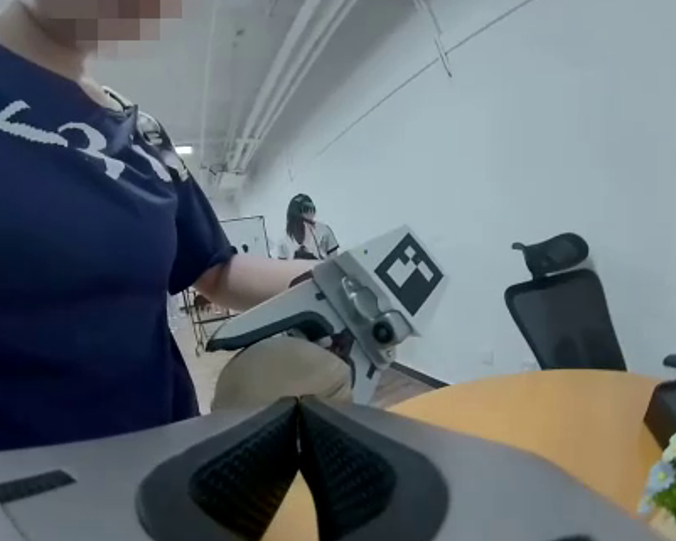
closer to camera: the point at [317, 108] or the point at [516, 157]? Use a full sentence.

In the depth comparison of the point at [317, 108] and the point at [516, 157], the closer one is the point at [516, 157].

What's the camera depth reading for the point at [278, 63]? Round it. Use a full sentence.

The point at [278, 63] lies at roughly 1.8 meters from the camera.

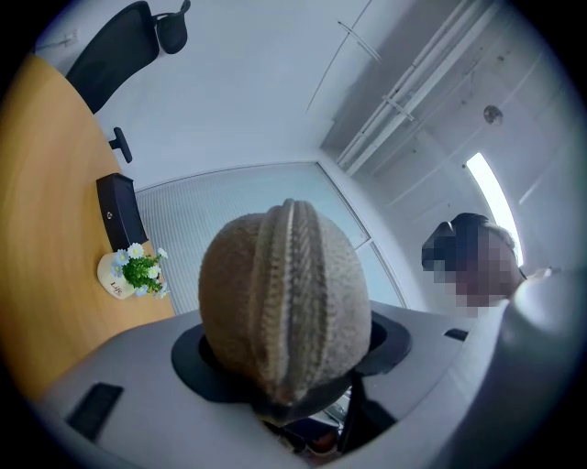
closer to camera: the point at [268, 112] or the point at [366, 133]? Use a full sentence.

In the depth comparison of the point at [268, 112] and the point at [366, 133], the closer one is the point at [268, 112].

What's the camera depth reading for the point at [219, 169]? Round it. Use a full sentence.

The point at [219, 169] lies at roughly 1.0 meters from the camera.

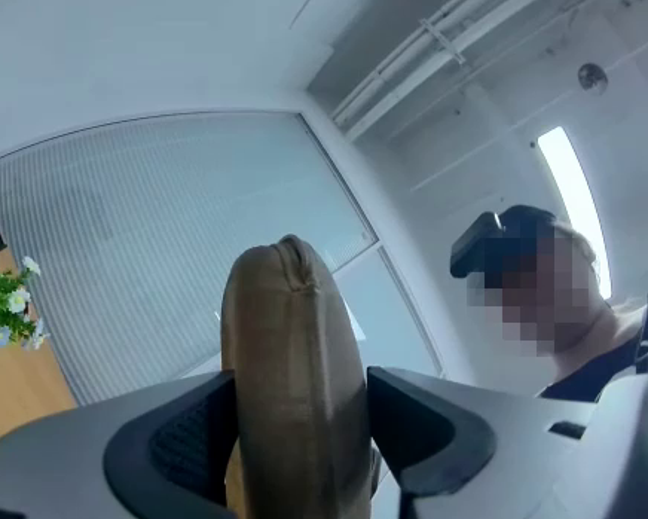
closer to camera: the point at [486, 329] or the point at [253, 112]? Use a full sentence.

In the depth comparison of the point at [486, 329] and the point at [253, 112], the closer one is the point at [253, 112].

What's the camera depth reading for the point at [452, 211]? Round it. Use a full sentence.

The point at [452, 211] lies at roughly 2.3 meters from the camera.

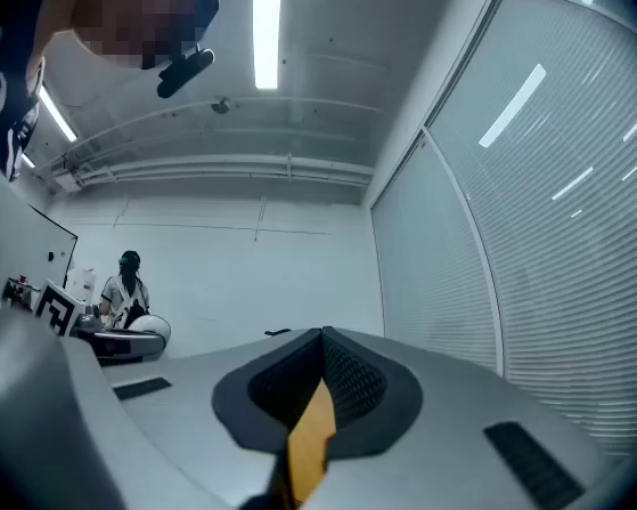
closer to camera: the point at [325, 225] or the point at [309, 281]? Use a full sentence.

In the depth comparison of the point at [325, 225] and the point at [309, 281], the closer one is the point at [309, 281].

What's the camera depth reading for the point at [401, 220]? Round it. Use a full sentence.

The point at [401, 220] lies at roughly 1.4 meters from the camera.

